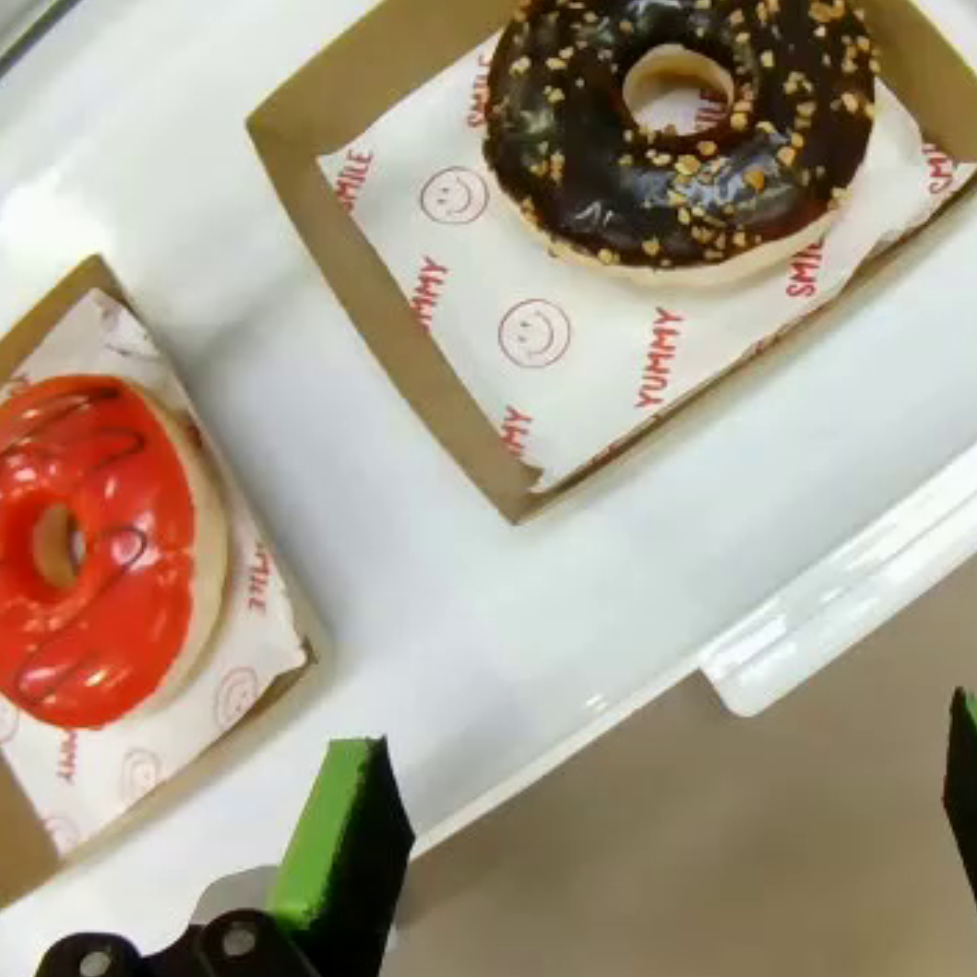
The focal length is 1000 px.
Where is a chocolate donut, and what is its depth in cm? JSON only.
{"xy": [707, 206], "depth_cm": 20.9}
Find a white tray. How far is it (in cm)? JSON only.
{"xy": [892, 441], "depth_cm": 22.6}
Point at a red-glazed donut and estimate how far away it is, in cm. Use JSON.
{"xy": [84, 640], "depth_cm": 22.9}
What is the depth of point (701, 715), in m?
0.233
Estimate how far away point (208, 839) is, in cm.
24.7
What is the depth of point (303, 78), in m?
0.240
